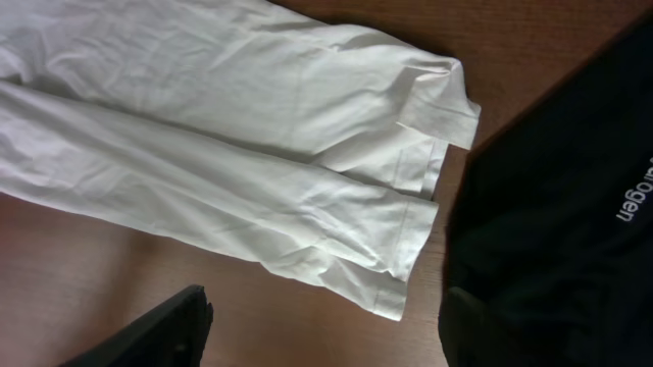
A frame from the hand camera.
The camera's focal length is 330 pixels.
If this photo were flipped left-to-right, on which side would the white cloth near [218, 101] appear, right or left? right
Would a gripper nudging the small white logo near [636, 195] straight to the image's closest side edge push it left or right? right
